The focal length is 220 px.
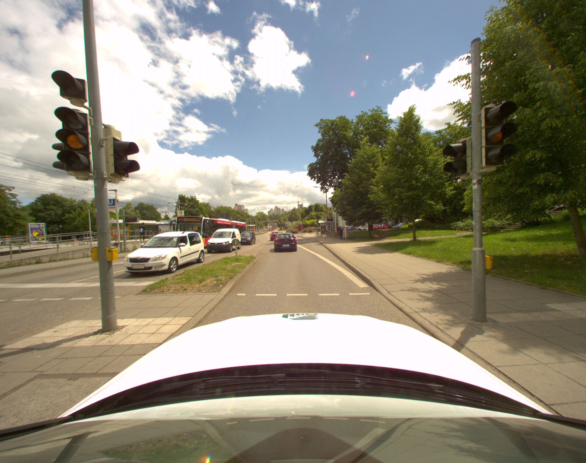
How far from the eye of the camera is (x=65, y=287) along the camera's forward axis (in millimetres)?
6581

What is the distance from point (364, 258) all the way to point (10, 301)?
11.1 m

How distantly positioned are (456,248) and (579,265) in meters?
4.28

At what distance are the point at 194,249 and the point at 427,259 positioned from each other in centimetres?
1018

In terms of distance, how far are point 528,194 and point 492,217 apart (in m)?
1.64

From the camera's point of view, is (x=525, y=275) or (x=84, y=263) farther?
(x=84, y=263)

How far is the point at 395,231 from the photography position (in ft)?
90.3

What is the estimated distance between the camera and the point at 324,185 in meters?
33.2

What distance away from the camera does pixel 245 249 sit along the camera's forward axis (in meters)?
18.8

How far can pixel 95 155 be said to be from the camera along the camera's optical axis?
127 inches

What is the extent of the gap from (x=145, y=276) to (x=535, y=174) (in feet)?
38.9

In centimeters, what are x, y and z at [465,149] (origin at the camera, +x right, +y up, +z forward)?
(269, 127, 350)

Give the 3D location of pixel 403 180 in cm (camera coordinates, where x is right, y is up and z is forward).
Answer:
(669, 310, 1375)

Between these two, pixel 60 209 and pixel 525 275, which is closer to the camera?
pixel 525 275

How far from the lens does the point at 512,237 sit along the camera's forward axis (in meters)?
10.9

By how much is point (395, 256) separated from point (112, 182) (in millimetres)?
10143

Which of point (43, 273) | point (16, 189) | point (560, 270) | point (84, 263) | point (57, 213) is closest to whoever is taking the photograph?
point (560, 270)

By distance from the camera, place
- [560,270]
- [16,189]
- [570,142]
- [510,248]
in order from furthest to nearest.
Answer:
[16,189], [510,248], [560,270], [570,142]

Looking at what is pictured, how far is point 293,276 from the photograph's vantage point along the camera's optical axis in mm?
7282

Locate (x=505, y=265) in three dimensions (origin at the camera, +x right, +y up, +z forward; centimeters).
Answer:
(605, -101, 636)

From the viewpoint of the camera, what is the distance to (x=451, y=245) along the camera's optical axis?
10.7 m

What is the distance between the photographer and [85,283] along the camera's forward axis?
23.5ft

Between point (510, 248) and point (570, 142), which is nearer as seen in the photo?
point (570, 142)
